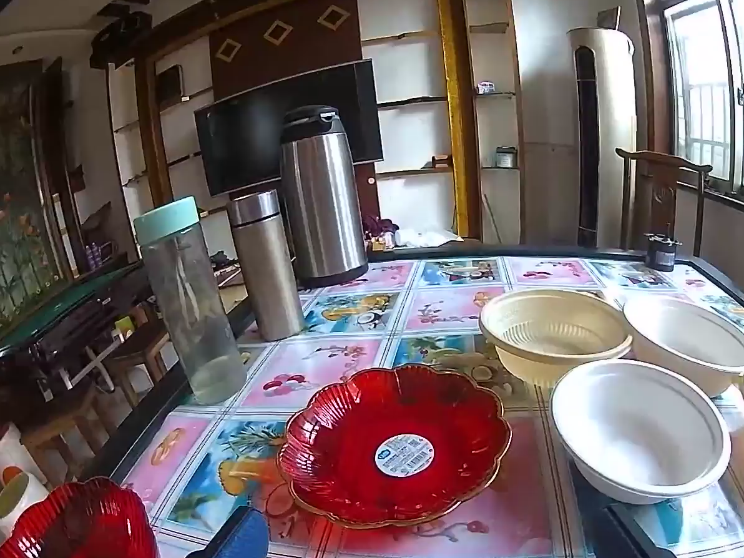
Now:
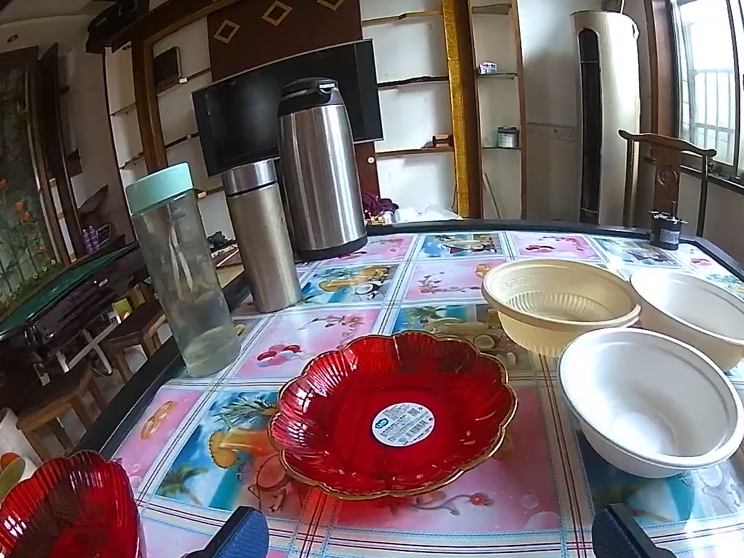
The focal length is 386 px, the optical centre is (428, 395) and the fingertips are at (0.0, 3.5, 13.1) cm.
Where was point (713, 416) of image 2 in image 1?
[700, 443]
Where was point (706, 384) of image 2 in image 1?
[695, 413]
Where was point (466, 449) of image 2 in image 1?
[463, 480]
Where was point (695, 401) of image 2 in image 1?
[684, 429]
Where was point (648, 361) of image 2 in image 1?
[639, 390]
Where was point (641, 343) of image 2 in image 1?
[632, 374]
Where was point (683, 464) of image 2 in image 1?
[667, 492]
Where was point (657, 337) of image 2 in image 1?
[647, 368]
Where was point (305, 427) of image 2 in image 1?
[312, 458]
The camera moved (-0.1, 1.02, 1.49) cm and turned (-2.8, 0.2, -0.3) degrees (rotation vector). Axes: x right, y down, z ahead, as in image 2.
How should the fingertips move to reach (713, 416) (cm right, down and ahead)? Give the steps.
Same point in image 1: (700, 443)
Lens distortion: too large to triangulate
Estimated depth ≈ 20.8 cm
Right of the camera ≈ 19.3 cm
Down from the camera ≈ 1.4 cm
Offset = (right, down, depth) - fingertips = (19.3, 1.4, 20.8) - (0.0, 3.5, 13.1) = (19.3, -2.1, 7.7) cm
Between the fingers? no
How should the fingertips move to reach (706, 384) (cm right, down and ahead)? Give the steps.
Same point in image 1: (695, 413)
Lens distortion: too large to triangulate
Estimated depth ≈ 22.0 cm
Right of the camera ≈ 19.6 cm
Down from the camera ≈ -0.7 cm
Offset = (right, down, depth) - fingertips = (19.6, -0.7, 22.0) - (0.0, 3.5, 13.1) = (19.6, -4.2, 8.9) cm
Between the fingers? no
